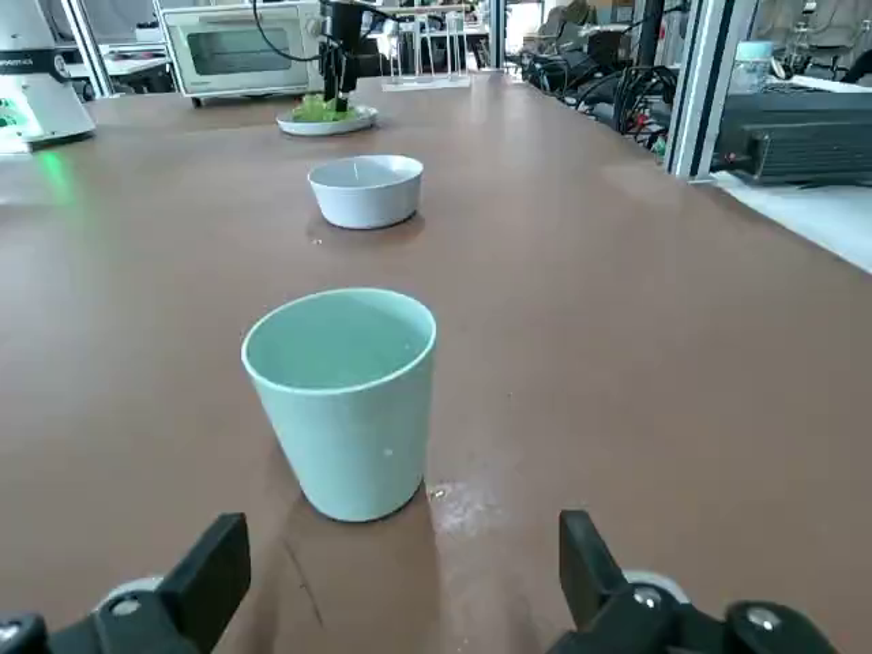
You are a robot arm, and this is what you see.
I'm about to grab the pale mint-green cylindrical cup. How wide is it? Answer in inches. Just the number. 2.6
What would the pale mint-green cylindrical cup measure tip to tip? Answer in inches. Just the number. 3.9
